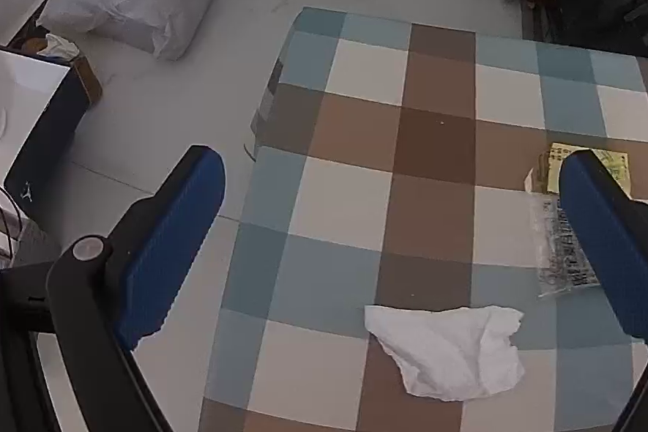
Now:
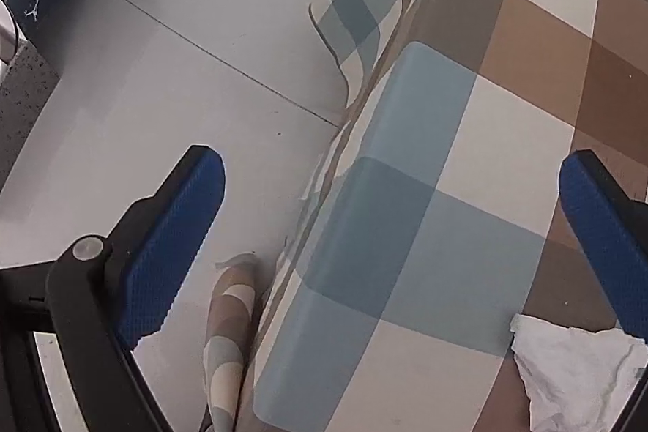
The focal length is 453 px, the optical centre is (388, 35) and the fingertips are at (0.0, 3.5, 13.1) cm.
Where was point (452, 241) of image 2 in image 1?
[308, 264]
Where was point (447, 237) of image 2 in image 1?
[303, 262]
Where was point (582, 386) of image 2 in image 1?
[446, 354]
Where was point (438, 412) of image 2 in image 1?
[327, 383]
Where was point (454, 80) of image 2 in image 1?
[290, 164]
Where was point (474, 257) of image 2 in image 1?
[325, 272]
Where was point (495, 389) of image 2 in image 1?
[369, 364]
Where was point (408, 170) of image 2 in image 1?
[267, 225]
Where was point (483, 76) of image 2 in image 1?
[311, 156]
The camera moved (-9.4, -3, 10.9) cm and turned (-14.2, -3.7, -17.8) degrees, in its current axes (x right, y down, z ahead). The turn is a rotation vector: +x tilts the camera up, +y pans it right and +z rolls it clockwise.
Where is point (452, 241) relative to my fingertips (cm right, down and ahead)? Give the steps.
Same point in image 1: (308, 264)
Lens distortion: too large to triangulate
Depth by eye ≈ 18.0 cm
Right of the camera ≈ 2.8 cm
Down from the camera ≈ 8.9 cm
Offset = (right, down, depth) - fingertips = (2.8, 8.9, 18.0) - (0.0, 3.5, 13.1) = (2.8, 5.4, 4.9) cm
Would closing now pinch that exact spot? no
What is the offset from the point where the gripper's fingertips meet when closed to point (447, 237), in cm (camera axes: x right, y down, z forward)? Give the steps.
Same point in image 1: (303, 262)
Lens distortion: too large to triangulate
Depth by eye ≈ 18.0 cm
Right of the camera ≈ 2.5 cm
Down from the camera ≈ 8.7 cm
Offset = (right, down, depth) - fingertips = (2.5, 8.7, 18.0) - (0.0, 3.5, 13.1) = (2.5, 5.2, 4.9) cm
Would closing now pinch that exact spot? no
